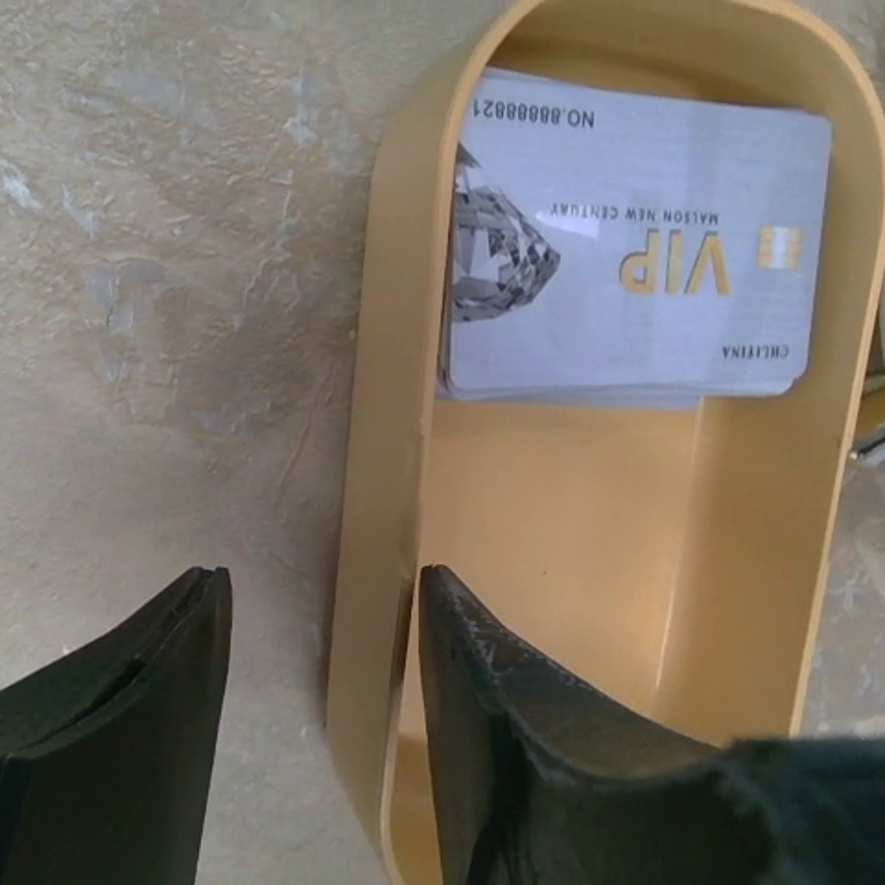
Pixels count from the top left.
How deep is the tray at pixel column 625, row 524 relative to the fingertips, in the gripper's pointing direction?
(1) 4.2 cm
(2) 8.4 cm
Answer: (1) 4.2 cm
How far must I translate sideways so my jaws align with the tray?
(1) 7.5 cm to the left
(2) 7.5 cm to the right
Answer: (2) 7.5 cm to the right
